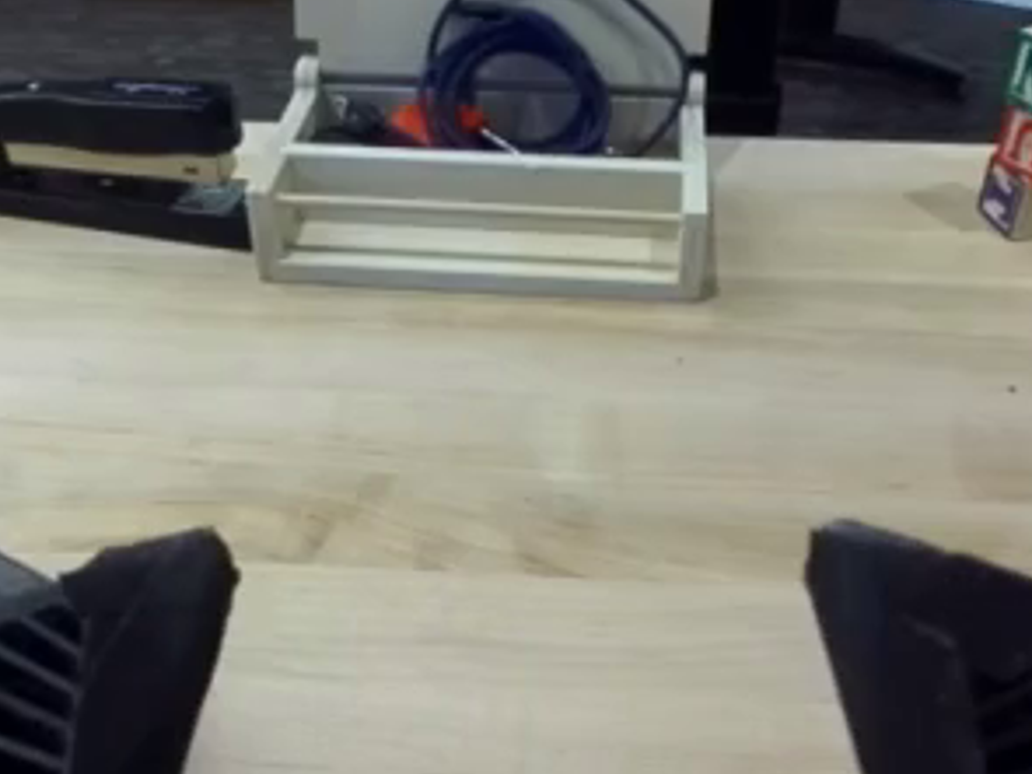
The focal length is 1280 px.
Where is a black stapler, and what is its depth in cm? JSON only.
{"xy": [71, 152], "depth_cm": 55.7}
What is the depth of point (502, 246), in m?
0.531
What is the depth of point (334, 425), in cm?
46.1
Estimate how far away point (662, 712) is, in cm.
36.3
